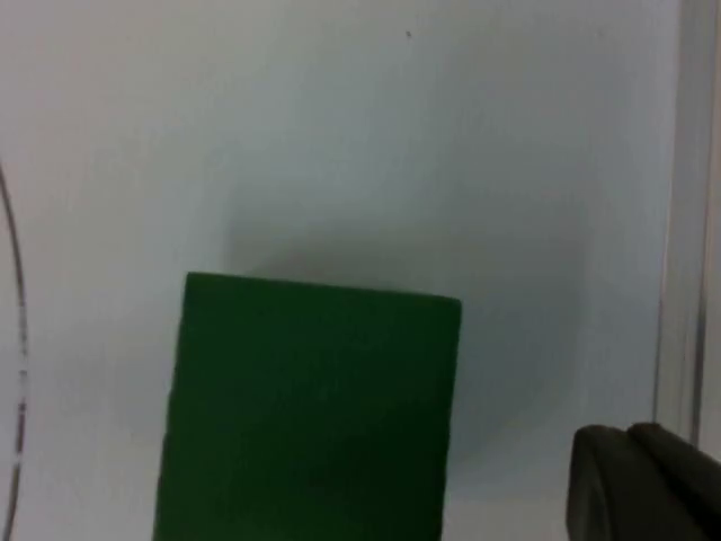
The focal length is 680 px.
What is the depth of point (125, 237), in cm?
17.6
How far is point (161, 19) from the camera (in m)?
0.180
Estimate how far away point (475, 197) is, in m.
0.176
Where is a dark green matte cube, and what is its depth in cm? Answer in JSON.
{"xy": [309, 411], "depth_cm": 12.0}
